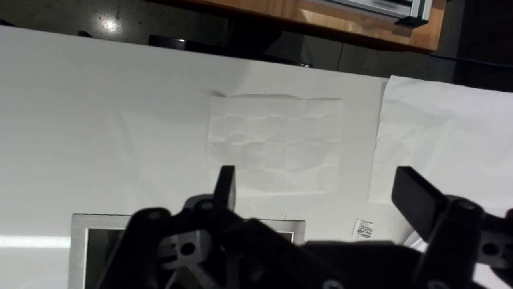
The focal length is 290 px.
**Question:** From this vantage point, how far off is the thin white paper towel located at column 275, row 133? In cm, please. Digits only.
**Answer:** 38.1

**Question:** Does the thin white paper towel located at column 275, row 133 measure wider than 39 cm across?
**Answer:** No

